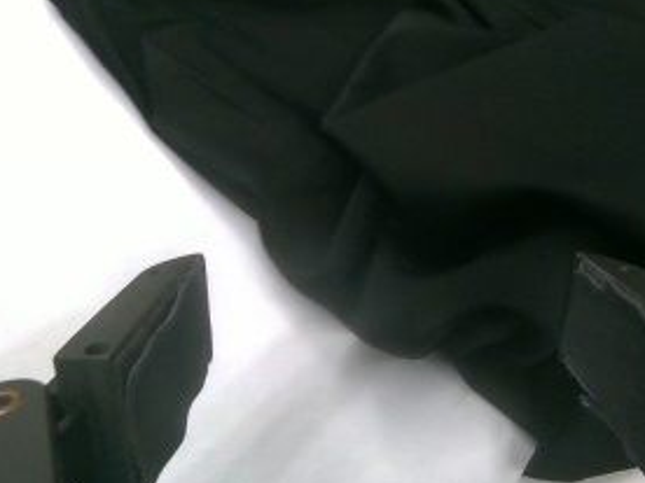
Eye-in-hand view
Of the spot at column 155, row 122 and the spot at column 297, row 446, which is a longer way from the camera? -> the spot at column 155, row 122
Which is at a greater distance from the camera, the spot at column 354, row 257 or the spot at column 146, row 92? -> the spot at column 146, row 92
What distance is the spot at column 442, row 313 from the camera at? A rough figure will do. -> 0.13 m
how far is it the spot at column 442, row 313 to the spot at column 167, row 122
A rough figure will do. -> 0.13 m
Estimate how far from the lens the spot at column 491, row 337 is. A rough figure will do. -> 0.14 m
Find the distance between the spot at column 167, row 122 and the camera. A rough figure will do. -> 0.20 m
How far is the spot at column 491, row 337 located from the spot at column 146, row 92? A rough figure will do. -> 0.17 m
